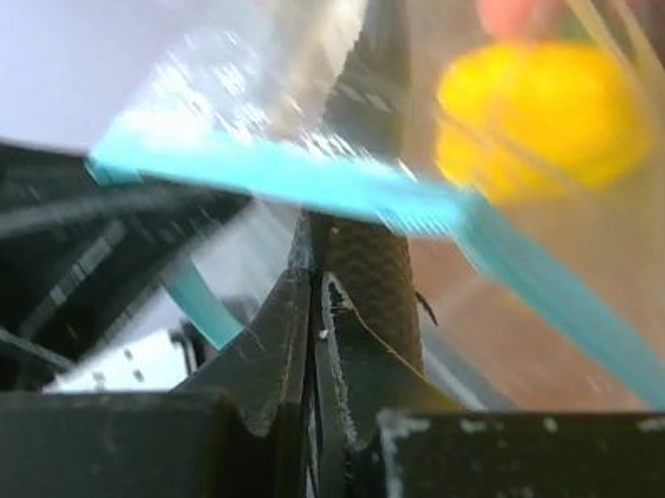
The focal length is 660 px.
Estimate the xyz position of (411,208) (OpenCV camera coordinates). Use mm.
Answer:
(15, -8, 127)

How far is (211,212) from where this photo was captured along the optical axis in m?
0.19

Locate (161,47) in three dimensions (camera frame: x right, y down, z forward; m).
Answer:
(-0.189, -0.223, 0.712)

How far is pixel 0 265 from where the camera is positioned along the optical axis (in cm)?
18.8

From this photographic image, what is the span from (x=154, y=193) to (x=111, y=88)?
22.85 inches

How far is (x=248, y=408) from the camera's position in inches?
2.99

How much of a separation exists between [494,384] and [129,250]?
30.5 cm

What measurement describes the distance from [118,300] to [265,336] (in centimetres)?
11.6

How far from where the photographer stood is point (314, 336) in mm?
107

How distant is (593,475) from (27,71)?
2.407ft

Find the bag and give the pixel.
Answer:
(422, 202)

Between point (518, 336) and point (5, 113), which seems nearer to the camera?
point (518, 336)

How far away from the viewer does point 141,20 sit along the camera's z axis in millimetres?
690

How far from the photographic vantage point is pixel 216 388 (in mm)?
83

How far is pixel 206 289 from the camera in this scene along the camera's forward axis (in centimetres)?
22.9

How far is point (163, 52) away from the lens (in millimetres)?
714

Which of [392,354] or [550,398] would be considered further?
[550,398]

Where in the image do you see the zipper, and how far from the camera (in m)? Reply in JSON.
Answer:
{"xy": [322, 181], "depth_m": 0.141}

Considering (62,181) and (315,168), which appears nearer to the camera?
(315,168)
